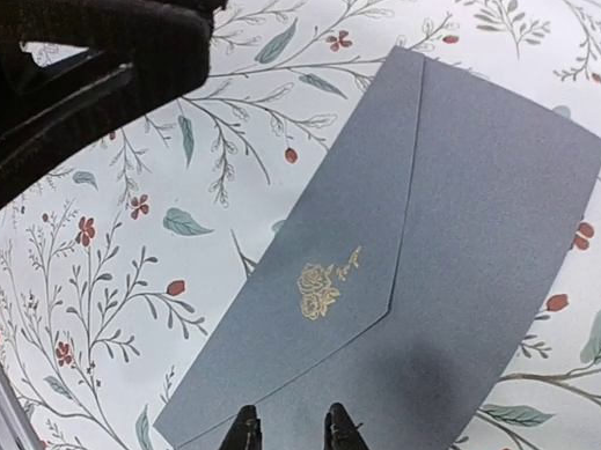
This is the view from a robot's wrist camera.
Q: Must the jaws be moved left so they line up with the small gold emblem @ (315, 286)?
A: No
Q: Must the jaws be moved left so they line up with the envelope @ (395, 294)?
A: No
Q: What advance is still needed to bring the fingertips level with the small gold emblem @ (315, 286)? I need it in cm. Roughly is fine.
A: Around 7 cm
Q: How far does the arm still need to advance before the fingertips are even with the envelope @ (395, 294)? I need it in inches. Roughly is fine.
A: Around 2 in
